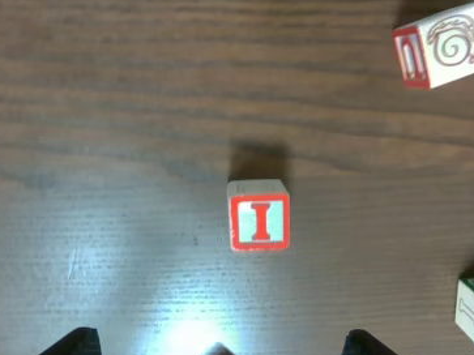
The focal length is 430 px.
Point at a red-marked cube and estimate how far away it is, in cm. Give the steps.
Pixel: (259, 196)
Edge pixels: (257, 181), (260, 250)
Span in the image = sqrt((260 - 257)**2 + (250 - 181)**2) = 69 px
Actual span ~ 3.6 cm
Depth = focal length * actual span / span in the image = 430 * 3.6 / 69 = 22.4 cm
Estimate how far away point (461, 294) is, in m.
0.26
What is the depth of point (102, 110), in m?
0.23
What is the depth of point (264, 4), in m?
0.21
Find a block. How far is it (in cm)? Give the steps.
Pixel: (442, 43)
Edge pixels: (434, 14), (456, 78)
Span in the image = sqrt((456 - 434)**2 + (78 - 14)**2) = 68 px
Actual span ~ 3.1 cm
Depth = focal length * actual span / span in the image = 430 * 3.1 / 68 = 19.6 cm
